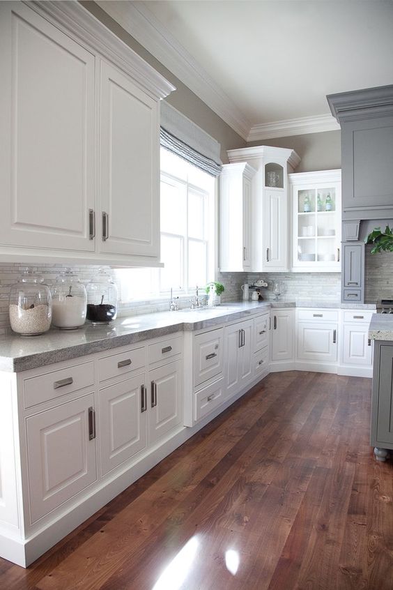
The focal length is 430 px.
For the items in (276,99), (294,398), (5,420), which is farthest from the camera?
(276,99)

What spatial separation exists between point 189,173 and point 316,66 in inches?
62.1

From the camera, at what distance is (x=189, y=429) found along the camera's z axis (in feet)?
10.2

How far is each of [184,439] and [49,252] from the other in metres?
1.72

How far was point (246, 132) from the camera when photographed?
5.67m

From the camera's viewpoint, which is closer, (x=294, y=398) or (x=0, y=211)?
(x=0, y=211)

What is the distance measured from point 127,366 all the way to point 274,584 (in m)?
1.21

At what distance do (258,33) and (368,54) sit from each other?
43.7 inches

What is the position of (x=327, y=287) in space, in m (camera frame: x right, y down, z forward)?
(1.71, -0.10, 5.53)

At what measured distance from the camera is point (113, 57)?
2377 mm

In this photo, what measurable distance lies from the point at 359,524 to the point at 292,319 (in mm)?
3229

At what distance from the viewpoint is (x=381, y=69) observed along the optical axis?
418 cm

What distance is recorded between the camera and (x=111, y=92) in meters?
2.40

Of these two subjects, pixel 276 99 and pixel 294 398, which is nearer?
pixel 294 398

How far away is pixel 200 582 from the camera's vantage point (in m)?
1.68

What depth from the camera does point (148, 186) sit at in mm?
2764

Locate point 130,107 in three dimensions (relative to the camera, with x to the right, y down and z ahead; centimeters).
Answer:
(-40, -113, 257)

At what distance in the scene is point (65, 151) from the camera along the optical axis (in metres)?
2.08

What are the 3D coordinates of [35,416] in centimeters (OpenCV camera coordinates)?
(-66, 50, 174)

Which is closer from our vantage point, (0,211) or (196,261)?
(0,211)

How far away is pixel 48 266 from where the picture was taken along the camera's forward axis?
2.53m

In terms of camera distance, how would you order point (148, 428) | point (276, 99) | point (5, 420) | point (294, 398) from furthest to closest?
point (276, 99), point (294, 398), point (148, 428), point (5, 420)

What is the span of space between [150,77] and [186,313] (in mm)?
1842
